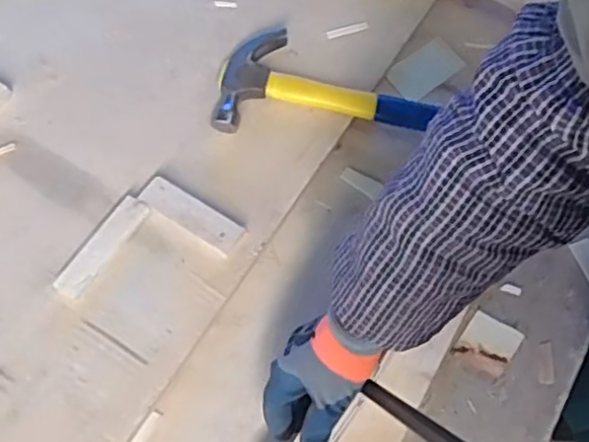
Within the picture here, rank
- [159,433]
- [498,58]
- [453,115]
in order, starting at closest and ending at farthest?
1. [498,58]
2. [453,115]
3. [159,433]

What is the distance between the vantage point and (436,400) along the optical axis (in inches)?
24.08

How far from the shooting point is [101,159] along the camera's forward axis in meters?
0.672

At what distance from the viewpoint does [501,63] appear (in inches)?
13.38

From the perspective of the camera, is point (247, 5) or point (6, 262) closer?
point (6, 262)

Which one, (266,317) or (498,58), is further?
(266,317)

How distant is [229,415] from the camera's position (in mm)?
604

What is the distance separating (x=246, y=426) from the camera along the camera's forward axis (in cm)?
59.9

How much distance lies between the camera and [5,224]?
0.650 metres

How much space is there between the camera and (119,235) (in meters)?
0.632

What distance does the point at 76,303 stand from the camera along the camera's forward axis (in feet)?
2.026

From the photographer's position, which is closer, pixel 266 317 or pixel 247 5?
pixel 266 317

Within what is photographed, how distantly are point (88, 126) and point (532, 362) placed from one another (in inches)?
20.73

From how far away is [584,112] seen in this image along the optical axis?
0.299 m

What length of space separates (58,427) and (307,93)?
1.311ft

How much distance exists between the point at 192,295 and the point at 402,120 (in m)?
0.286

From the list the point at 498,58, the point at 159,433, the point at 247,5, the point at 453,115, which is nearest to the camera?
the point at 498,58

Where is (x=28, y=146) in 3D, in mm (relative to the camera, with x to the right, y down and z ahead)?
(-280, -81, 683)

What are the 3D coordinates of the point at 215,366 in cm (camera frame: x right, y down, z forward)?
(-7.3, 13.6, 61.3)

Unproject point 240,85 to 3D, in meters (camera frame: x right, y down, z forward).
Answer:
(-0.057, -0.147, 0.668)

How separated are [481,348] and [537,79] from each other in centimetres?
37.4

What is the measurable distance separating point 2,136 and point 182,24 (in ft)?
0.760

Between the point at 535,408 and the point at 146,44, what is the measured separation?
1.886 feet
